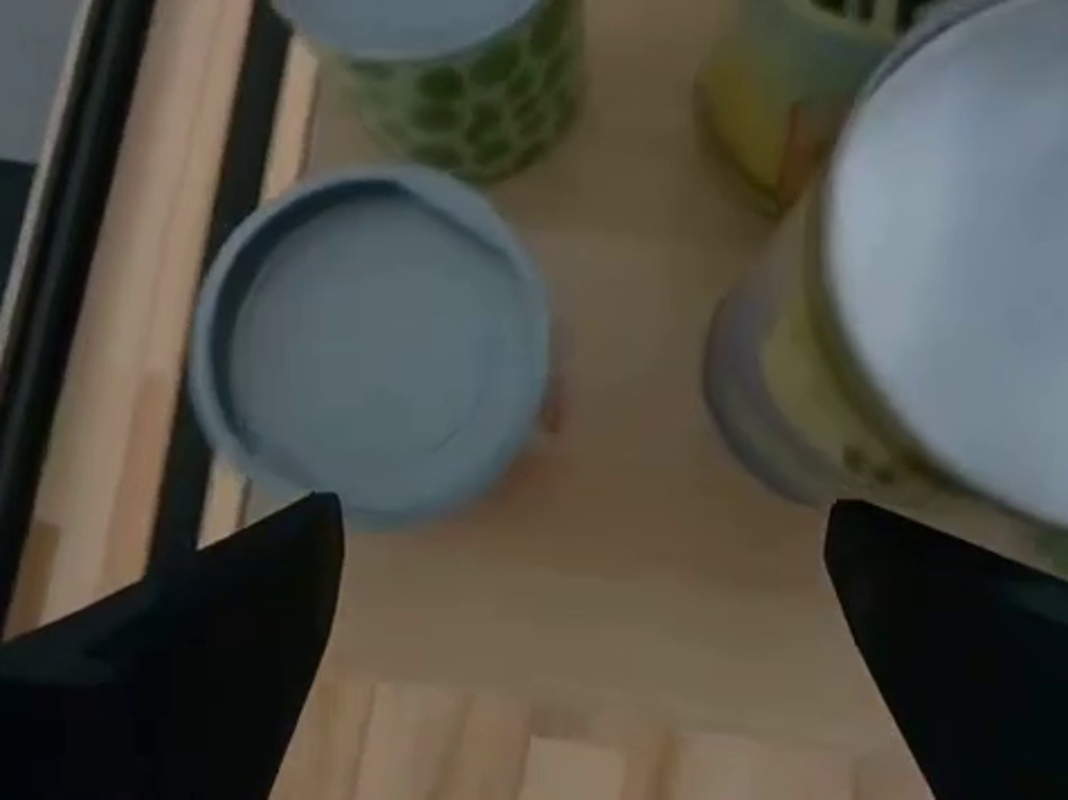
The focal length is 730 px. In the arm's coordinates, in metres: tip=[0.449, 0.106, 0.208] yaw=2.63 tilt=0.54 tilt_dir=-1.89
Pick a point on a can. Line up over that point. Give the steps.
Can: at (976, 344)
Spot straight below the gripper: (610, 539)
Error right in the image ≈ 0.042 m
Error up in the image ≈ 0.020 m
Image right, in the arm's axes = (cos(yaw), sin(yaw)) = (cos(2.63), sin(2.63)) = (-0.872, 0.490)
Image up, in the arm's axes = (-sin(yaw), cos(yaw)) = (-0.490, -0.872)
Move = error right × image right + error up × image up = 0.042 × (-0.872, 0.490) + 0.020 × (-0.490, -0.872) = (-0.046, 0.003) m
Goal = tip + move = (0.449, 0.106) + (-0.046, 0.003) = (0.403, 0.109) m
Length of the move = √((-0.046)² + 0.003²) = 0.046 m
Lined up before the move (within 0.02 m)? 0.046 ≥ 0.02, so no
